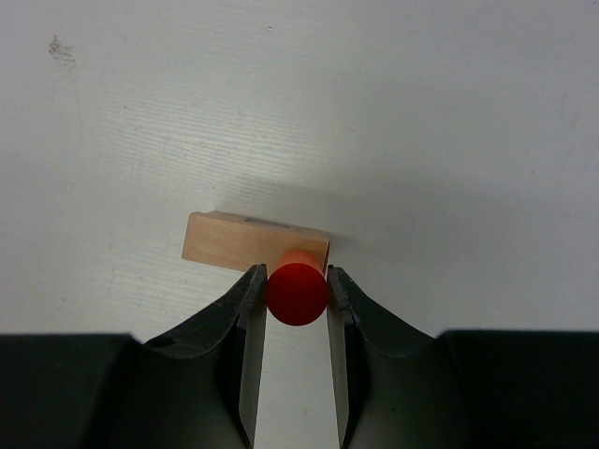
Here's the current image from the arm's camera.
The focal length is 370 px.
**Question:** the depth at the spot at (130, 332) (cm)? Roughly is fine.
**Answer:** Roughly 26 centimetres.

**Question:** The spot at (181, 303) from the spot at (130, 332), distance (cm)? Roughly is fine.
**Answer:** My estimate is 4 centimetres.

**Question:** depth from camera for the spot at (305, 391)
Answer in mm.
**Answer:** That's 268 millimetres.

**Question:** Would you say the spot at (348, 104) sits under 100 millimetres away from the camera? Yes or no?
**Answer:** No

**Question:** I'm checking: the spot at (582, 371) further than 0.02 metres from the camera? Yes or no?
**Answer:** Yes

